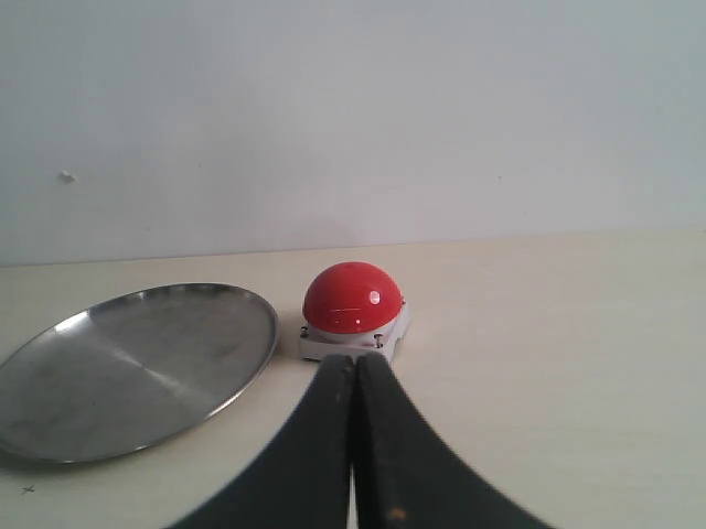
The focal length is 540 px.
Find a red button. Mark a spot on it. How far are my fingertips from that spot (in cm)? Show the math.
Where the fingertips would meet: pixel (349, 387), depth ~ 12.0 cm
Red button: pixel (351, 298), depth ~ 46.5 cm
Forward = object depth - fingertip depth = 46.5 - 12.0 = 34.5 cm
Right of the fingertips ~ 0.0 cm
Down from the fingertips ~ 1.6 cm
Distance = sqrt(forward**2 + right**2 + down**2) = sqrt(34.5**2 + 0.0**2 + 1.6**2) = 34.5 cm
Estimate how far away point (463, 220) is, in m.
0.684
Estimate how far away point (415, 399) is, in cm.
42.9
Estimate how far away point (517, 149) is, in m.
0.635
